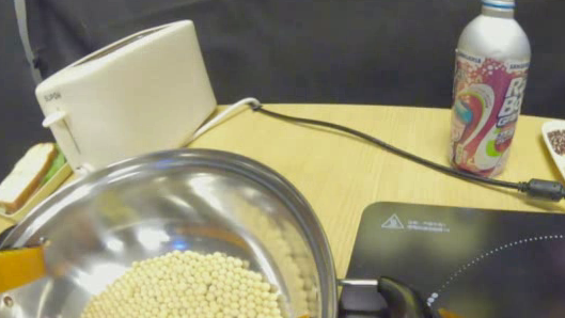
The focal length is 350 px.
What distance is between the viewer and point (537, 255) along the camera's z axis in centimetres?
15.1

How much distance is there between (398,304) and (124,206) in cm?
22.6

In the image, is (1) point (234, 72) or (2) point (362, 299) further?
(1) point (234, 72)

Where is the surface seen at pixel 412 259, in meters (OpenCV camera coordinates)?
(0.072, 0.065, 0.176)

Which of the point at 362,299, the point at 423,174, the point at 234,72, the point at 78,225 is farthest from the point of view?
the point at 234,72

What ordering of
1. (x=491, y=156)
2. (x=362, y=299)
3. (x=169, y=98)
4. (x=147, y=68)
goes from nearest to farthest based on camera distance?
1. (x=362, y=299)
2. (x=491, y=156)
3. (x=147, y=68)
4. (x=169, y=98)

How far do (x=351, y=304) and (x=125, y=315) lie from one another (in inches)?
6.35

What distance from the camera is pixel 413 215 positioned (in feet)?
0.677

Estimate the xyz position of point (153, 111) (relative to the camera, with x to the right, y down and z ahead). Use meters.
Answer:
(-0.154, -0.064, 0.377)

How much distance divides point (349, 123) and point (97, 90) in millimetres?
301

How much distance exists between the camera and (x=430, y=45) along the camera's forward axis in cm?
47.6

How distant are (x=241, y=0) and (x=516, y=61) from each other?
1.459 ft

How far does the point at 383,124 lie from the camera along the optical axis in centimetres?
40.4

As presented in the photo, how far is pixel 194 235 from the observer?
246mm

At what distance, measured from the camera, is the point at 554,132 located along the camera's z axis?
310mm

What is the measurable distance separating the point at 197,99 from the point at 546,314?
0.461 m

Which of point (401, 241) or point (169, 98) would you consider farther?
point (169, 98)

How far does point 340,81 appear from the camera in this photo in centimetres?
57.0

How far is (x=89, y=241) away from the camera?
0.806ft

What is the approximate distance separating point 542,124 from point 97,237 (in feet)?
1.662

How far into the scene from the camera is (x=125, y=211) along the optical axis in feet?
0.850

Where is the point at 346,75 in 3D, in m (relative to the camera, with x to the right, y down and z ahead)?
(0.103, -0.163, 0.560)

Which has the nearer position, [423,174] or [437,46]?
[423,174]
